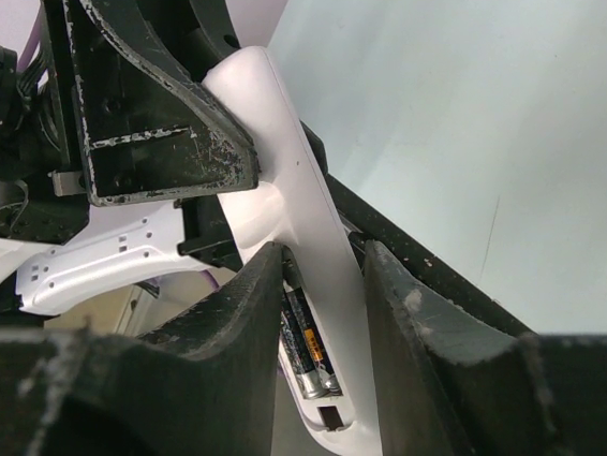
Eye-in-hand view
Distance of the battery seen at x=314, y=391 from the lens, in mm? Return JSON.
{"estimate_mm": 149}
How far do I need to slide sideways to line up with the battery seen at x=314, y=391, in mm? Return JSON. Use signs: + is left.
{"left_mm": 3}
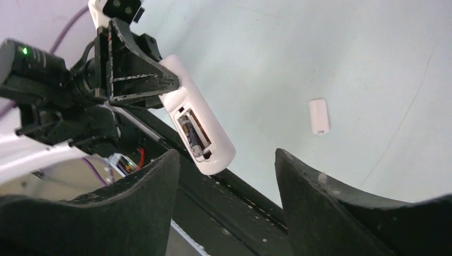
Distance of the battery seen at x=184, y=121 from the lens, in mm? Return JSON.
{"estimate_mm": 242}
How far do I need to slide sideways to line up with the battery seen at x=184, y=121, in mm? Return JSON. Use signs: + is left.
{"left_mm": 46}
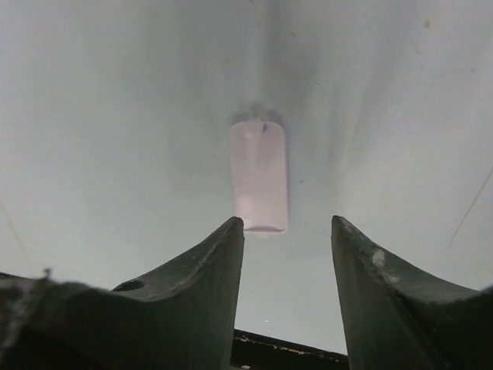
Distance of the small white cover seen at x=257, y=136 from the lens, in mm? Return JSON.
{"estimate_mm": 165}
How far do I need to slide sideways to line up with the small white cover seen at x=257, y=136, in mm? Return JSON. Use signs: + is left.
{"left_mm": 15}
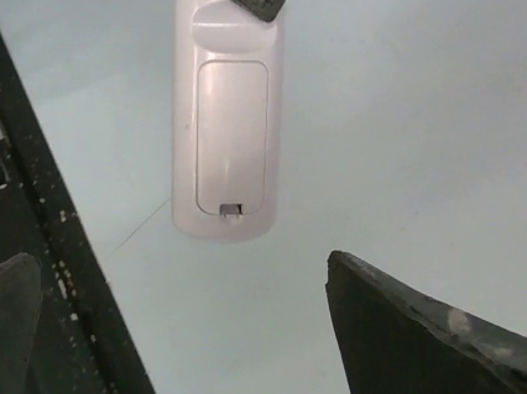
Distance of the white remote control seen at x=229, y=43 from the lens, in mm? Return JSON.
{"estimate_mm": 204}
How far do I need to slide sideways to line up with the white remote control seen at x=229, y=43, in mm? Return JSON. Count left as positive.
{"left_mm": -17}
